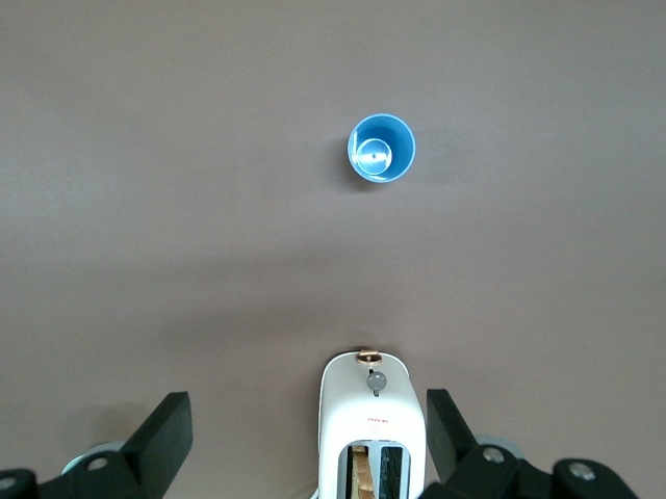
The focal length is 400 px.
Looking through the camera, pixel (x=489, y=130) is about 0.588 metres away.
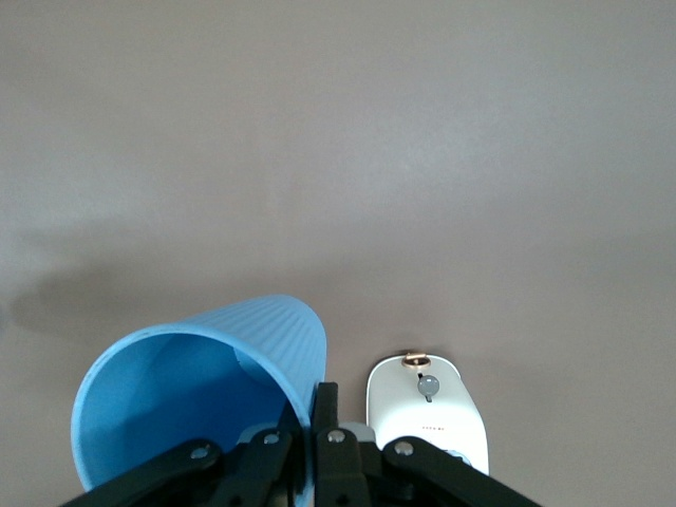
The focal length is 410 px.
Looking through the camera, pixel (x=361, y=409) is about 0.618 metres away.
